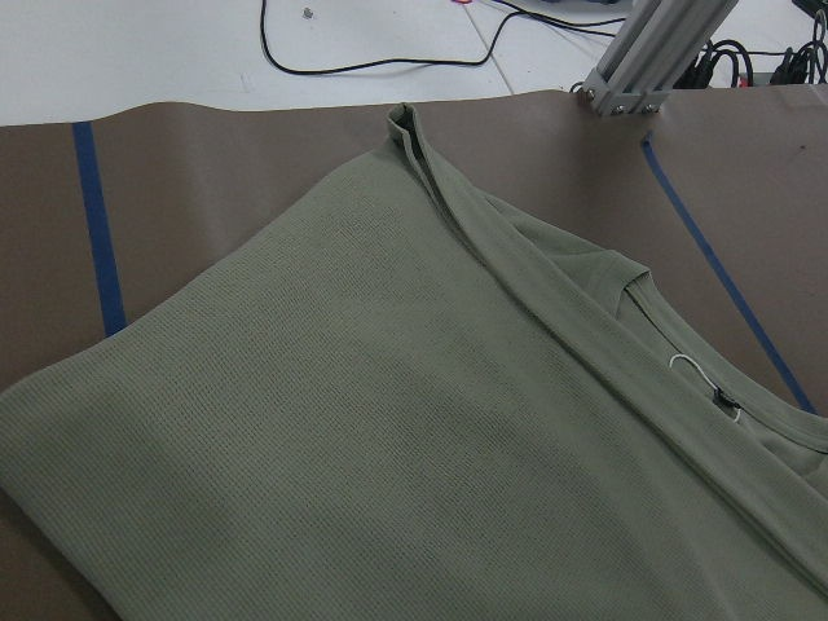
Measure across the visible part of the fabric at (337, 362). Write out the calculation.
True span ≈ 38.8 cm
Edge pixels: (60, 362), (726, 362)
Span in pixels = 726 − 60 = 666 px
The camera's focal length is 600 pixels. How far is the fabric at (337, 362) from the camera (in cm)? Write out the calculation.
Depth = focal length × true span ÷ span in pixels = 600 × 38.8 ÷ 666 = 35.0 cm
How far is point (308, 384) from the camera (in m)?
0.311
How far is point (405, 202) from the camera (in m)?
0.389
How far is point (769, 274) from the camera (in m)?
0.450
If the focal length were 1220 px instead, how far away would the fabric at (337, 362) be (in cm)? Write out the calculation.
Depth = focal length × true span ÷ span in pixels = 1220 × 38.8 ÷ 666 = 71.1 cm
